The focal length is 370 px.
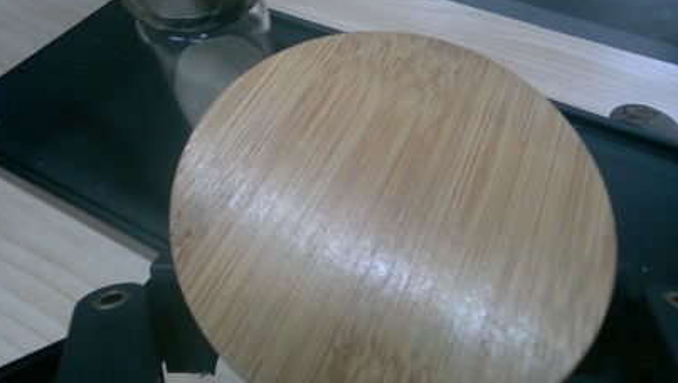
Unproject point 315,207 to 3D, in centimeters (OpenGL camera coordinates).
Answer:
(-0.4, -0.3, -6.9)

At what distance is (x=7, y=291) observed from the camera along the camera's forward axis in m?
0.185

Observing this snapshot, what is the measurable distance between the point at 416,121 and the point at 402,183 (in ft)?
0.049

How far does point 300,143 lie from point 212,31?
101mm

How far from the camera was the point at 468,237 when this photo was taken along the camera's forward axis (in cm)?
6.7

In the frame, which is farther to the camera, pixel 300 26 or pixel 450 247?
pixel 300 26

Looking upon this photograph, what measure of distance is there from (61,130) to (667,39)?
168.2 cm

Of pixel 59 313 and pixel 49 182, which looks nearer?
pixel 59 313

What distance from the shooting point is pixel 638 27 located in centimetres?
124.0

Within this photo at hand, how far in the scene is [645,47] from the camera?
121.3 cm

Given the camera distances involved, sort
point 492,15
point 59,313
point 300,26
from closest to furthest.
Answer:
point 59,313 < point 300,26 < point 492,15

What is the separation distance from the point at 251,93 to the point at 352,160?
2.7 centimetres

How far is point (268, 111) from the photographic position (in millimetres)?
77

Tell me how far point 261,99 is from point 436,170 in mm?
40

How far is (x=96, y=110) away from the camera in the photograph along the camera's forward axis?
0.767 feet

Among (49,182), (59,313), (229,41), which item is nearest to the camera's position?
(229,41)

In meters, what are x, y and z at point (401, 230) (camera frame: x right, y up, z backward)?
(0.011, -0.007, -0.067)

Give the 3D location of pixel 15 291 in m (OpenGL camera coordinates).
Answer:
(-0.167, -0.052, -0.185)

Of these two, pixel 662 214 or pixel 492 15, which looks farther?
pixel 492 15

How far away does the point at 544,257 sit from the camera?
0.065 meters

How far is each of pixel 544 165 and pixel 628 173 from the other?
0.200 meters

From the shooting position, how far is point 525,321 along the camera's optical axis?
0.200 feet

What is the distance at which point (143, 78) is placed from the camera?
0.249m
